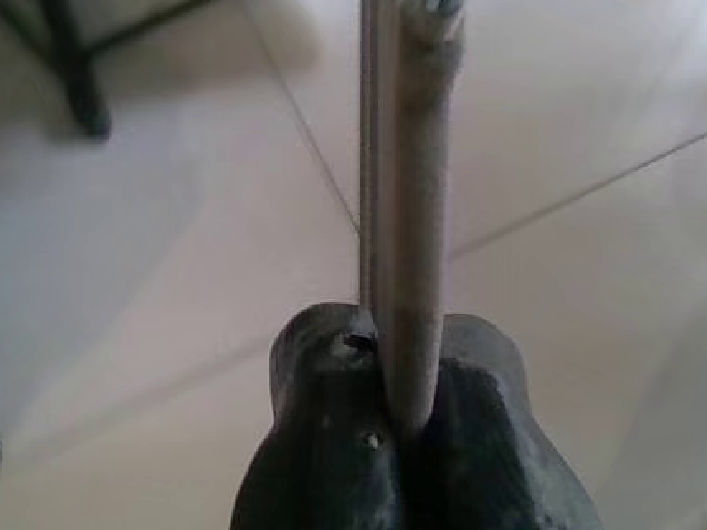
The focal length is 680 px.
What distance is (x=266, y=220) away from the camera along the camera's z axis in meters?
0.772

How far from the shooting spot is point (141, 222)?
2.577 ft

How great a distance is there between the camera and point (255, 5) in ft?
2.818

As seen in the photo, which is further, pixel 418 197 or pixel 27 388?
pixel 27 388

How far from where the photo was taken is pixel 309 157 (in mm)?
790

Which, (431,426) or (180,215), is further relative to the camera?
(180,215)

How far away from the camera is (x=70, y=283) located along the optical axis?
771 millimetres

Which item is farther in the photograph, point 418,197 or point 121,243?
point 121,243

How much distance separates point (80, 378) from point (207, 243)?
0.686ft

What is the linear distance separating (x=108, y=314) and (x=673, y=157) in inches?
26.40

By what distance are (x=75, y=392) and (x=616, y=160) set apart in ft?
2.182

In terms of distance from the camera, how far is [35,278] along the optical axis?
77.5 cm

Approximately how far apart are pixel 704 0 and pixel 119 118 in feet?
2.408

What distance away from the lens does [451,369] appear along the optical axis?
74mm

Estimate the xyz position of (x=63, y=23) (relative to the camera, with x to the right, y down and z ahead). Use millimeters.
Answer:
(-358, -297, 809)

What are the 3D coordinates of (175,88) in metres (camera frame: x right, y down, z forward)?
(-0.223, -0.221, 0.830)

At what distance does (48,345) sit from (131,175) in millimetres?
224

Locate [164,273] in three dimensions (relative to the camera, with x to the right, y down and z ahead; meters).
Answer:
(-0.220, 0.010, 0.766)

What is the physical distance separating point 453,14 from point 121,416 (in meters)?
0.732

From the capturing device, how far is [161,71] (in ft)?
2.750

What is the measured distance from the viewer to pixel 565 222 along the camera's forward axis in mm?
745
